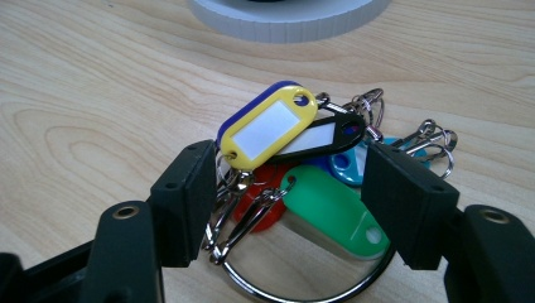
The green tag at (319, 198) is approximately 2.1cm in width.
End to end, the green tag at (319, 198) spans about 4.9cm.
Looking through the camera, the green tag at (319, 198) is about 11.2cm away.
